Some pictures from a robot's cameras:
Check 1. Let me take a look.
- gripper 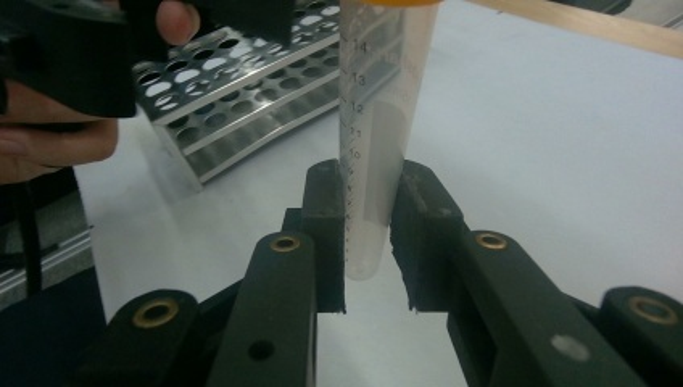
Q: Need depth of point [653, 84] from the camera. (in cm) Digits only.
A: 29.5
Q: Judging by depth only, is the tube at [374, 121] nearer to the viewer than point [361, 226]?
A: Yes.
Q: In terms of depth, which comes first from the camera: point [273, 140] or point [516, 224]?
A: point [516, 224]
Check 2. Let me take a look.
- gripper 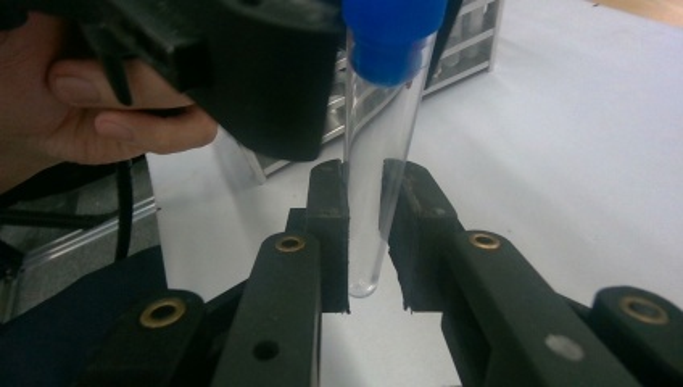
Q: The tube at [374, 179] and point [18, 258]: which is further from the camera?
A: point [18, 258]
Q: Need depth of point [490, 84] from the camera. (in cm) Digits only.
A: 31.8
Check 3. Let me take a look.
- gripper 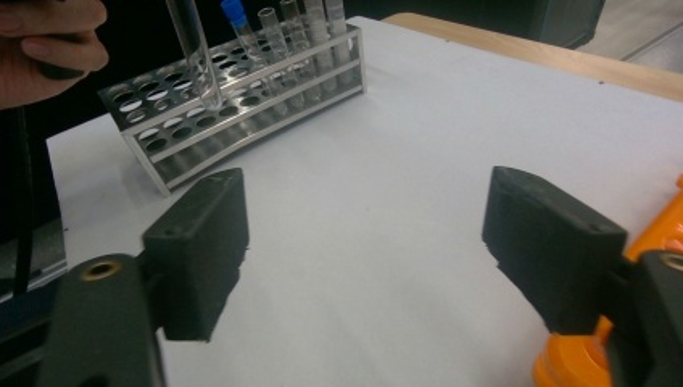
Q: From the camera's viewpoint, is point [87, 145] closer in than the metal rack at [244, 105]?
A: No.
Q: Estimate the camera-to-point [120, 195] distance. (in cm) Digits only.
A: 33.0
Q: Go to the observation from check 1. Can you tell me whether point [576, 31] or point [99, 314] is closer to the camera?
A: point [99, 314]
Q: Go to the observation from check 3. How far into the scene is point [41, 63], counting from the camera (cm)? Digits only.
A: 22.9
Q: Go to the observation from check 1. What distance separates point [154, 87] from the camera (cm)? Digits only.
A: 26.6
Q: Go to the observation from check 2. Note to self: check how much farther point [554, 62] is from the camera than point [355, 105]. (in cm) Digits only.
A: 26.0
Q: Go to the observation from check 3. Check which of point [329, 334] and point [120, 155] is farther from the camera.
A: point [120, 155]
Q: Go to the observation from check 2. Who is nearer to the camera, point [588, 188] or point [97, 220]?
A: point [588, 188]
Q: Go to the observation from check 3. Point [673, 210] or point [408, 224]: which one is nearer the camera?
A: point [673, 210]
